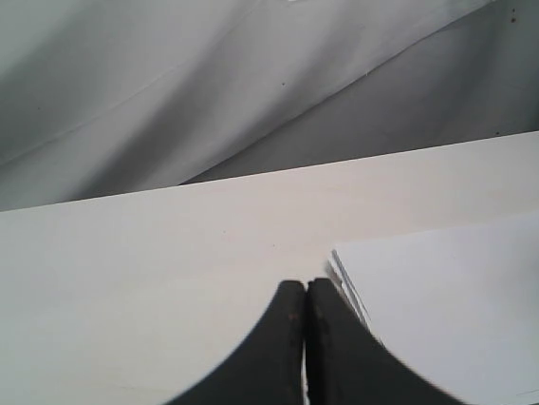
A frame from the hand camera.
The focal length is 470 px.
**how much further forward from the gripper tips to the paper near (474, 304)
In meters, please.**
0.257 m

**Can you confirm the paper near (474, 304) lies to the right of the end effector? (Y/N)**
Y

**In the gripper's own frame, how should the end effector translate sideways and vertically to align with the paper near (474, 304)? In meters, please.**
right by 0.151 m, down by 0.154 m

